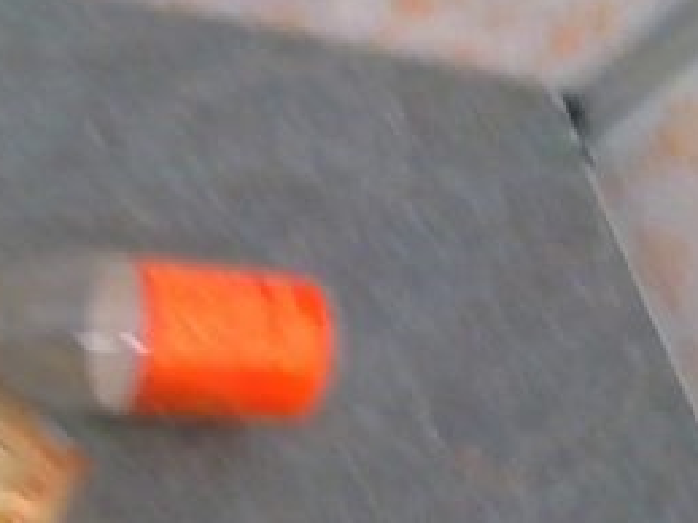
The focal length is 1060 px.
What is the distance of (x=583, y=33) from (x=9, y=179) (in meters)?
0.443

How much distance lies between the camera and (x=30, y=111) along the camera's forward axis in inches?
18.13

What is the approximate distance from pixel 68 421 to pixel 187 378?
0.182 ft

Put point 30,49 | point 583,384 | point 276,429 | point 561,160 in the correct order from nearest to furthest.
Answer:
point 276,429
point 30,49
point 583,384
point 561,160

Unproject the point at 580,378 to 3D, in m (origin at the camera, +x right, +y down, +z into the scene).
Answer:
(0.128, 0.066, 0.595)

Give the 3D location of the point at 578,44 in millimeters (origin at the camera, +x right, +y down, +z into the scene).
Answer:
(154, -145, 751)

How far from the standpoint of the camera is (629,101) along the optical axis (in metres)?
0.781

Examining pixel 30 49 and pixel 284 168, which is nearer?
pixel 30 49

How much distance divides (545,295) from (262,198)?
0.190 m

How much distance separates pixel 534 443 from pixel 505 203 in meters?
0.160

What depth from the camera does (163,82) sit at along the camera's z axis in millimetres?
521

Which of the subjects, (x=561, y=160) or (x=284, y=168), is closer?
(x=284, y=168)

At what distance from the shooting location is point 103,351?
0.359 m

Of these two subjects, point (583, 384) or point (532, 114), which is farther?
point (532, 114)

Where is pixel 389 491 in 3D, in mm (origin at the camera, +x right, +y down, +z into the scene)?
(18, 103, 466)

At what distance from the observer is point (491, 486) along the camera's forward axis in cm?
50.8

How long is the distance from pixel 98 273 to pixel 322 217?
0.187 metres

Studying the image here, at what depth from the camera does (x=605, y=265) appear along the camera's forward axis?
672mm

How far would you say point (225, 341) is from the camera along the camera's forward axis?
0.376 meters

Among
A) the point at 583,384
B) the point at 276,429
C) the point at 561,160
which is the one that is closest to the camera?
the point at 276,429

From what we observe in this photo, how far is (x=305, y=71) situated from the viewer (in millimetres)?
594

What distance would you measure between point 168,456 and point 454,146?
305 mm

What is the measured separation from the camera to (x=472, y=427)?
52.2 centimetres
